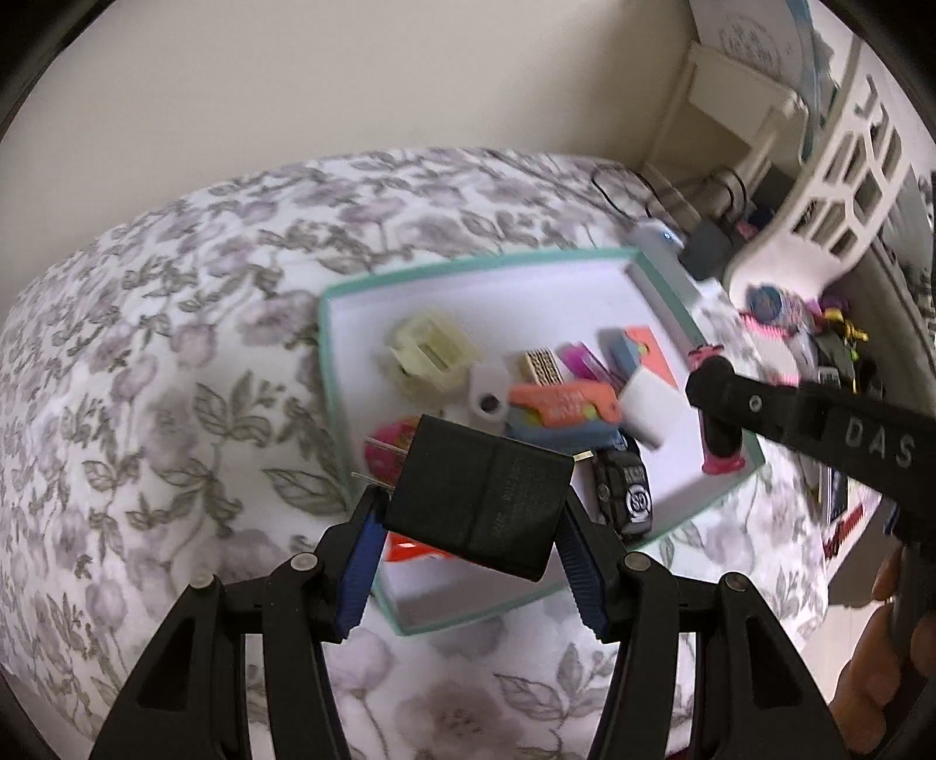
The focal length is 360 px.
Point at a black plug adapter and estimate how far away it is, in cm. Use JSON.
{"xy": [472, 494], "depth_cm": 10.6}
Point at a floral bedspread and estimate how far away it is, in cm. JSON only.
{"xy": [167, 442], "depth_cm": 20.1}
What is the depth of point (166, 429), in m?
0.205
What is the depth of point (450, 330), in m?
0.225
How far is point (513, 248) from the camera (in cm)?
31.5
